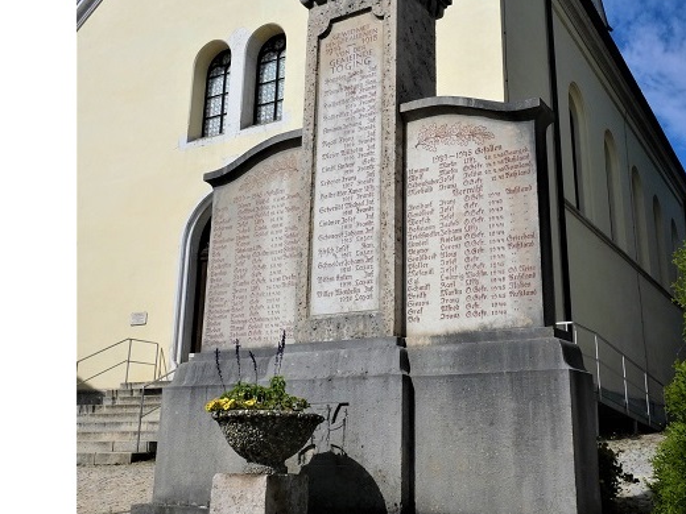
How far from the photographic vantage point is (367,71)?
5470mm

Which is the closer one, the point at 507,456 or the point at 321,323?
the point at 507,456

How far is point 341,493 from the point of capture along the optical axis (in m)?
4.61

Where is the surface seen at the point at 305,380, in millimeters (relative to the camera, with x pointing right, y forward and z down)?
(-218, 4945, 724)

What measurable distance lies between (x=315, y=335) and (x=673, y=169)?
16.9 m

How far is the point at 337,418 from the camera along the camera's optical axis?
4756 mm

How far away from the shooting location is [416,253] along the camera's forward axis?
5.00 m

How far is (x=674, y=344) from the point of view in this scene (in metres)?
14.0

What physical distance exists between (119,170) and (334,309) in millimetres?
8686

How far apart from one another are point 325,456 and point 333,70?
257cm

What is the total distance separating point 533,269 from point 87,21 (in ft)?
38.4

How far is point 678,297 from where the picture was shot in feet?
6.97

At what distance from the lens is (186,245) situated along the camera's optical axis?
12047 mm

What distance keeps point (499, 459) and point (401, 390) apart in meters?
0.65

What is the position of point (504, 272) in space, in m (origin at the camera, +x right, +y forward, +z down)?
(0.92, 4.66, 0.09)

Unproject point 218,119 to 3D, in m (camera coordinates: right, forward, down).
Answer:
(-1.88, 12.55, -2.08)

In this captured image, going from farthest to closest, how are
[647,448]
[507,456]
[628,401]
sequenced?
[628,401] > [647,448] > [507,456]

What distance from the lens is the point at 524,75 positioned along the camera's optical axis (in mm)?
10781

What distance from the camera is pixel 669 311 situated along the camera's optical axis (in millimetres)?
15519

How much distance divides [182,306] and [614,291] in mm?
6977

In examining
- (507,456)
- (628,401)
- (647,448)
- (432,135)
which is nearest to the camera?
(507,456)

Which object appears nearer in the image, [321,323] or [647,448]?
[321,323]

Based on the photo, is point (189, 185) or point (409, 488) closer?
point (409, 488)
